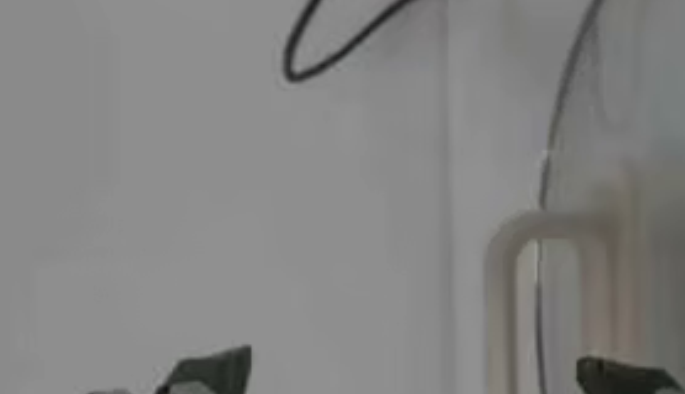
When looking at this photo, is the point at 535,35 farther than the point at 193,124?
No

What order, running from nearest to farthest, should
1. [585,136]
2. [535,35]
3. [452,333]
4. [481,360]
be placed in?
[585,136] < [535,35] < [481,360] < [452,333]

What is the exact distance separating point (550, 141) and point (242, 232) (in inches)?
11.51

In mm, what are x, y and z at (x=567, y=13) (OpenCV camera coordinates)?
(101, -82, 358)

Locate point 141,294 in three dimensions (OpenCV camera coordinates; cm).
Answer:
(-14.5, 7.0, 59.6)

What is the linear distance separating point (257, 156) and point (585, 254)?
0.394 meters

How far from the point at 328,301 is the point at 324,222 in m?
0.058

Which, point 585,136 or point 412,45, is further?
point 412,45

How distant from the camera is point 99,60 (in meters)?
0.605

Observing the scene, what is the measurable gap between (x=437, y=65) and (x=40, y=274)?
330 millimetres

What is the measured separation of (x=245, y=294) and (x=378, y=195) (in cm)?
12.2

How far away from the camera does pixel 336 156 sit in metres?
0.610

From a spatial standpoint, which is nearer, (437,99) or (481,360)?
(481,360)

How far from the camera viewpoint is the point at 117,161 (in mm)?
601

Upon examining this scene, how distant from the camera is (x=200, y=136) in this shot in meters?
0.605

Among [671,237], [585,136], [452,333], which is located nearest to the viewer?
[671,237]

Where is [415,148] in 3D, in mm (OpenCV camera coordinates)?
(55, -37, 613)

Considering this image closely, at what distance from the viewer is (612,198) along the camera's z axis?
24.0 cm

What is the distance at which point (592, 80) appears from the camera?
12.69 inches

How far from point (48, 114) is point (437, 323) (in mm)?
325

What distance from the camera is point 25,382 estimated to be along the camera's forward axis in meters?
0.587

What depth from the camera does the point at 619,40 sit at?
296 millimetres

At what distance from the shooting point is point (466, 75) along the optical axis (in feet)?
1.807
